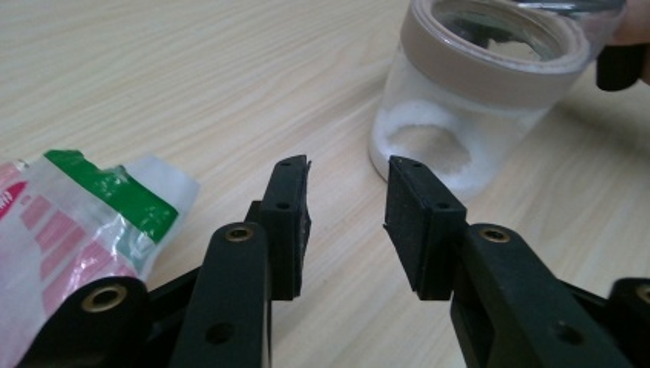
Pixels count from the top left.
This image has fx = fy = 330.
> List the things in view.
Gripper, clear jar, plastic packet, table
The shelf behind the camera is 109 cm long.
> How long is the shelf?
The shelf is 109 cm long.
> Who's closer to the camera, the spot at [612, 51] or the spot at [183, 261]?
Looks like the spot at [183, 261].
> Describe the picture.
A black two-fingered gripper reaches over a pale wooden table toward a clear jar holding some white powder, with a white, green and pink plastic packet on the left.
